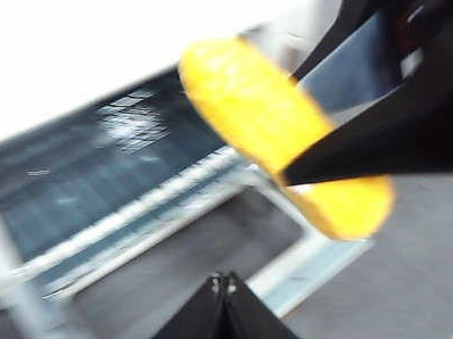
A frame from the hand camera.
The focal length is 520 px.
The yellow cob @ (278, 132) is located 9.3 centimetres from the end effector's fingertips.
